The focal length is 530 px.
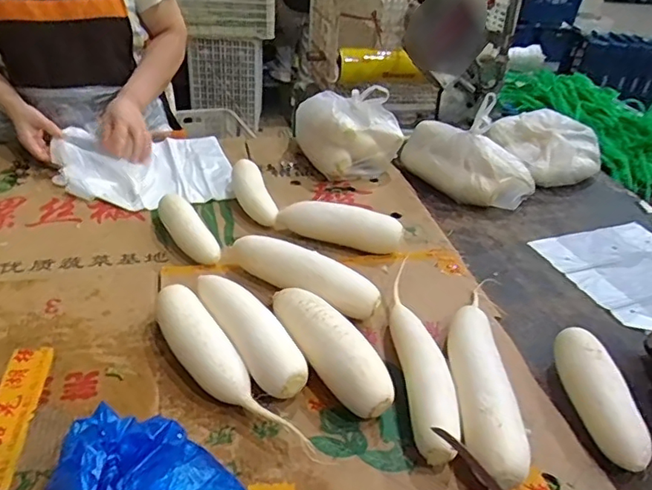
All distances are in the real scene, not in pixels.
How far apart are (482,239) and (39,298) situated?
0.77m

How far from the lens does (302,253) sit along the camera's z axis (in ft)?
2.58

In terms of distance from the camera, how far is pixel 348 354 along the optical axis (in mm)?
641

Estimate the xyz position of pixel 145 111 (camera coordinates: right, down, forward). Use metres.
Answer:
(-0.399, -0.295, 1.174)

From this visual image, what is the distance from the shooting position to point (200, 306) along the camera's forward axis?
70.1 centimetres

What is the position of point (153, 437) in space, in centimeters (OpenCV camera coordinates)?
(-16.3, 18.1, 50.2)

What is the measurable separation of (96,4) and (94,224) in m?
0.44

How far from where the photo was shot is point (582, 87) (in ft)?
4.94

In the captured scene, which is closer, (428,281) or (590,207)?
(428,281)

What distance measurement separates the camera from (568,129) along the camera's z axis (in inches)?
47.88

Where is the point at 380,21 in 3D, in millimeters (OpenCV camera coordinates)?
(157, -646, 1538)

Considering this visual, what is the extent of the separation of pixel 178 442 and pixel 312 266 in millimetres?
331

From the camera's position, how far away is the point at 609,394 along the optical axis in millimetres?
663

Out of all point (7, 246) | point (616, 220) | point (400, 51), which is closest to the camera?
point (7, 246)

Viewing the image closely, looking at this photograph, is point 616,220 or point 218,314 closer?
point 218,314

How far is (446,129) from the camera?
43.47 inches

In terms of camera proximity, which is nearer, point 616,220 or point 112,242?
point 112,242

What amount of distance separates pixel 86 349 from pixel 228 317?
0.19 m

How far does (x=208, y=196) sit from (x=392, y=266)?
1.281 feet

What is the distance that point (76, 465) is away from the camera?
0.45 m

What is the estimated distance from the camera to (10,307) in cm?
74.6

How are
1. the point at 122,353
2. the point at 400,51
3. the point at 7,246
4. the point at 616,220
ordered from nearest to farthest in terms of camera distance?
1. the point at 122,353
2. the point at 7,246
3. the point at 616,220
4. the point at 400,51

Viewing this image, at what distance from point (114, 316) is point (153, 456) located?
11.94 inches
